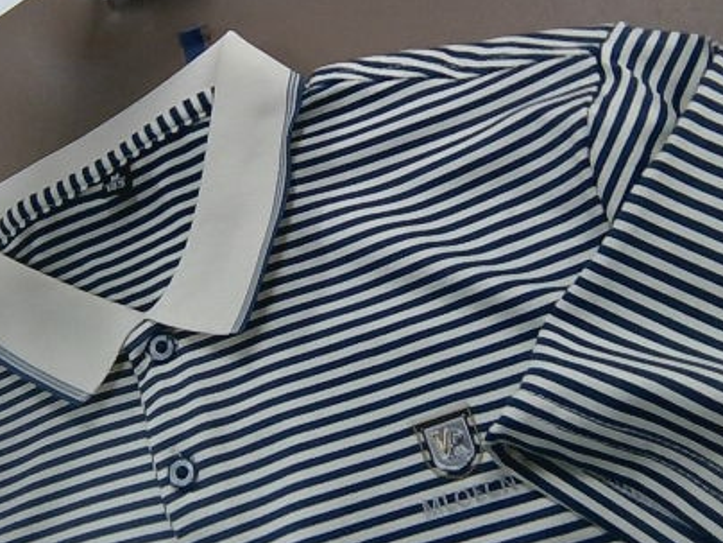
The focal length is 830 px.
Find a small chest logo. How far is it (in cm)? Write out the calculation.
Location: (451, 441)
Edges: (442, 417), (463, 475)
Span in the image = √((463 − 442)² + (475 − 417)²) = 62 px
Real span ≈ 2.0 cm
Depth = focal length × real span ÷ span in the image = 830 × 2.0 ÷ 62 = 26.8 cm
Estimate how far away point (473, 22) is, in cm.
32.7
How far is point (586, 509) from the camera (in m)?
0.258
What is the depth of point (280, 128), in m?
0.330
